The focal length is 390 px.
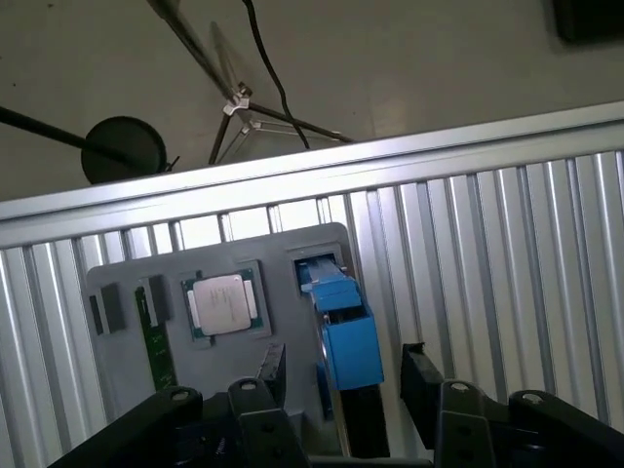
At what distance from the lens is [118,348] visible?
29.8 centimetres

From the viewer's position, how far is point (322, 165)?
310 mm

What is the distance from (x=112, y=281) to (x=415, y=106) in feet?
3.378

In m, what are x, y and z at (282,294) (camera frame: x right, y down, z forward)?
(-0.023, 0.043, 0.302)

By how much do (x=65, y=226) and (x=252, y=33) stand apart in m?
1.020

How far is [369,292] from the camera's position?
12.19 inches

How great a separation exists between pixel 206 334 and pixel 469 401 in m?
0.224

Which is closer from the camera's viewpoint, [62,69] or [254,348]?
[254,348]

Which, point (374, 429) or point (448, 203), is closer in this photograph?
point (374, 429)

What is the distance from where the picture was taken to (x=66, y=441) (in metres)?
0.303

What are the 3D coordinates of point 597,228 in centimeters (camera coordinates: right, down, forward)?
(23.5, -0.9, 31.4)

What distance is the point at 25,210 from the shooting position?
1.000ft

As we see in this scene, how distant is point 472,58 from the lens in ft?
3.688

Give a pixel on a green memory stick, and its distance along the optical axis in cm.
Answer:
[157, 337], 28.8 cm

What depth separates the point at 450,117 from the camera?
1117mm

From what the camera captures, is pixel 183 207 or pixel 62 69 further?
pixel 62 69

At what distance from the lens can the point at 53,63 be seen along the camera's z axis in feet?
3.711

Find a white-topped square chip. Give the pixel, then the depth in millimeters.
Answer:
(222, 304), 289 millimeters

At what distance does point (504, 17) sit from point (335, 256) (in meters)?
1.207
